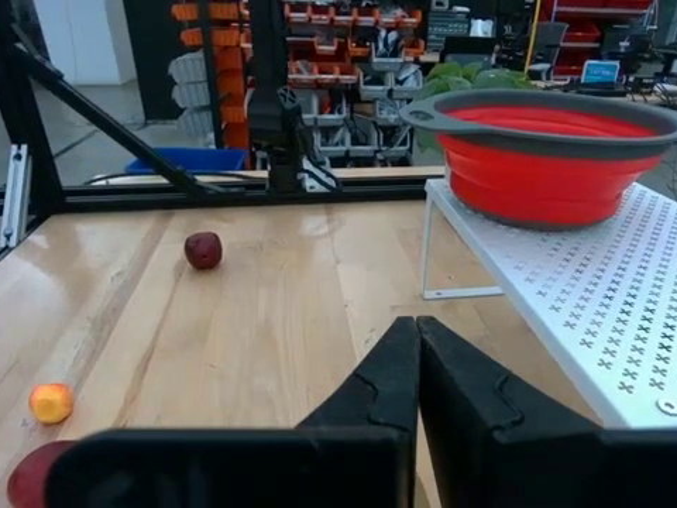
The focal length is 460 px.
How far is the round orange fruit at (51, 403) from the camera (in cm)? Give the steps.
Real size ≈ 2.9 cm
Endpoints: (51, 384), (51, 424)
Size in the image = 424 − 384 = 40 px
Distance from the camera = focal length × real size / size in the image = 460 × 2.9 / 40 = 33.4 cm
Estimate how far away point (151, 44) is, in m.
3.98
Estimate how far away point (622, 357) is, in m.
0.22
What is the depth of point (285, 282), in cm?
54.0
